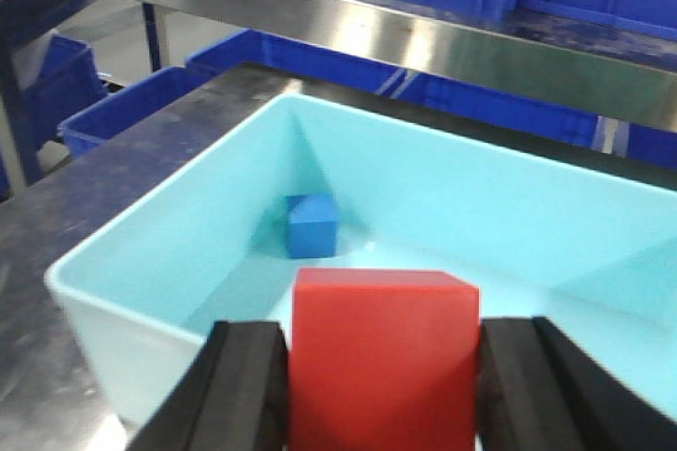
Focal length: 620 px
(1) How much distance separates the camera from the teal bin located at (x=637, y=268) (millimetres)?
Solution: Approx. 425 millimetres
(2) Check whether the width of the blue cube located at (x=311, y=232) is under 15 millimetres. (yes/no)
Solution: No
(3) Find the distance between the red cube located at (x=384, y=338) and the camera. [millimetres]
Solution: Approx. 109 millimetres
(4) Depth reading at the blue cube located at (x=311, y=232) (millimetres)?
Solution: Approx. 443 millimetres
